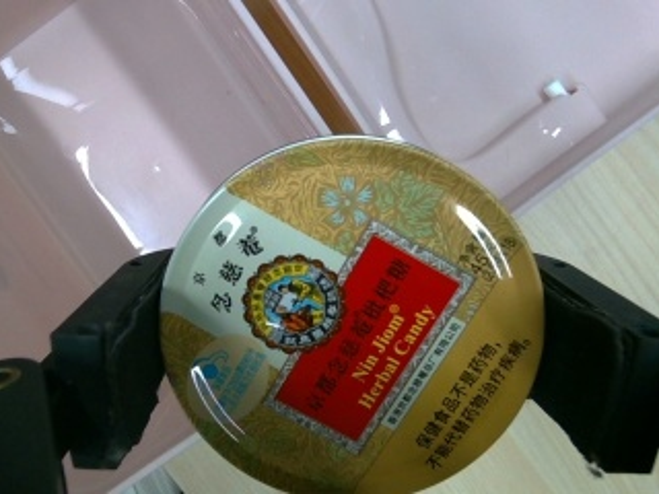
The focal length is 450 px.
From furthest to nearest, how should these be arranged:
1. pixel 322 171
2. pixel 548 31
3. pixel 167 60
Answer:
1. pixel 167 60
2. pixel 548 31
3. pixel 322 171

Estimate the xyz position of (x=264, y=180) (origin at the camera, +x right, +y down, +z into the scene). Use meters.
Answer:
(-0.010, -0.010, 0.067)

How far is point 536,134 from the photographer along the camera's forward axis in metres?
0.172

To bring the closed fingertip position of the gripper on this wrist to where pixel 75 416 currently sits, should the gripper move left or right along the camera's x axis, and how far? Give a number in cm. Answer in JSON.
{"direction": "left", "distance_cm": 3.7}

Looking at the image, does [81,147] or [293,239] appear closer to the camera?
[293,239]

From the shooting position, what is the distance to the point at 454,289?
0.070 m

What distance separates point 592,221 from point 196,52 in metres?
0.252

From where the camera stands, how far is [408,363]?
7.2cm

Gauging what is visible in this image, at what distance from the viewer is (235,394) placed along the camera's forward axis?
7.3cm

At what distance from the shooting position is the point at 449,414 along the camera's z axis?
0.243ft

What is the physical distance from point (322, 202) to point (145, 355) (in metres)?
0.037

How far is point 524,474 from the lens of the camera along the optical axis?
11.35 inches

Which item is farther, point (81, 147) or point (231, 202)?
point (81, 147)

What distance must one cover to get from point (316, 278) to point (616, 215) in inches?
10.67

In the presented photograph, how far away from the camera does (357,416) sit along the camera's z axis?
74mm

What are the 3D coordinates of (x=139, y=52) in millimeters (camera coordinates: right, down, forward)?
(-108, -111, 246)

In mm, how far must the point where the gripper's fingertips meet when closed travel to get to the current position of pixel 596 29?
153

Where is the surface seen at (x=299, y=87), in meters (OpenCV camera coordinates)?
(-0.009, -0.048, 0.134)

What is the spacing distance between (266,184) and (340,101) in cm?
8.5

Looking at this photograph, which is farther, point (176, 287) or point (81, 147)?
point (81, 147)

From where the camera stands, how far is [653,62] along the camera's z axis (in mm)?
180

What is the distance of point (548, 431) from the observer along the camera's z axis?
0.940 feet

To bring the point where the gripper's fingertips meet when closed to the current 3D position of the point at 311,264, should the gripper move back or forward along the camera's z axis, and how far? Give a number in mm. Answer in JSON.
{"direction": "back", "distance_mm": 43}

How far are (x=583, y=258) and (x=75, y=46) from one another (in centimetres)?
32.2

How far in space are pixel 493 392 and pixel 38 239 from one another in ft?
0.837

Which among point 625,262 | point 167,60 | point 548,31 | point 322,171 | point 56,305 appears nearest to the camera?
point 322,171

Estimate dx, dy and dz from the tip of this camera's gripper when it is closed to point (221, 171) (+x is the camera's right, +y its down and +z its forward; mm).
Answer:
(-64, -50, 143)
